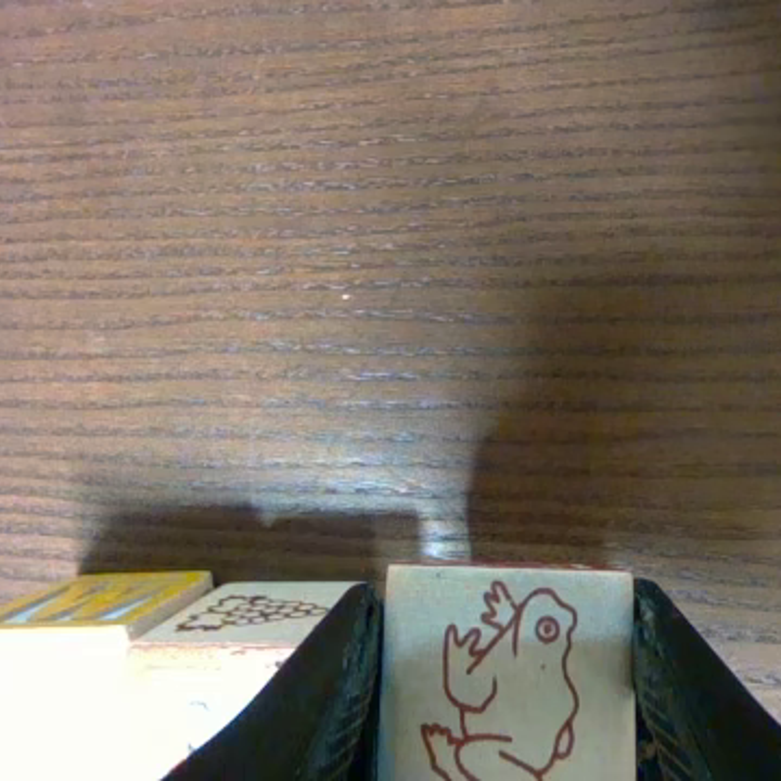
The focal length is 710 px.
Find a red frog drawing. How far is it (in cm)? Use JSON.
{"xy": [506, 675], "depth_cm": 8.2}
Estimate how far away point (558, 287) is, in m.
0.124
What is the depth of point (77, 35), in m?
0.134
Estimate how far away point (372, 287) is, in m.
0.128
